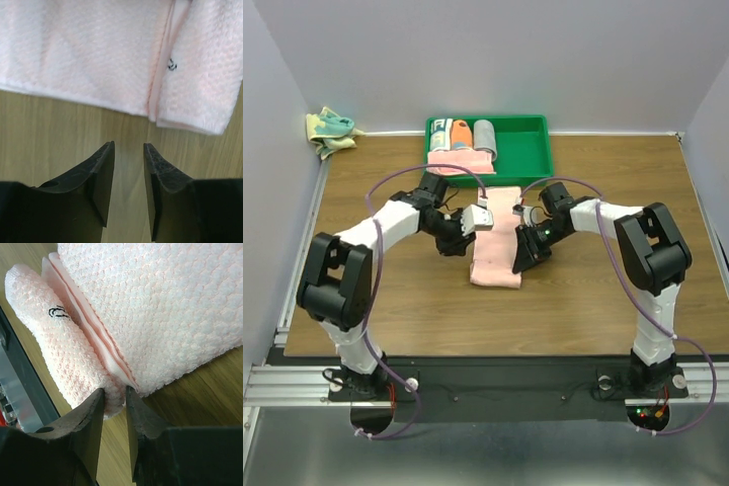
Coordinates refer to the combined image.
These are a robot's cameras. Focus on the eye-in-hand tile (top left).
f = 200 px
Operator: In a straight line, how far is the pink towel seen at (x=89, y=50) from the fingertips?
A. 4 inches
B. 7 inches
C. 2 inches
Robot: A
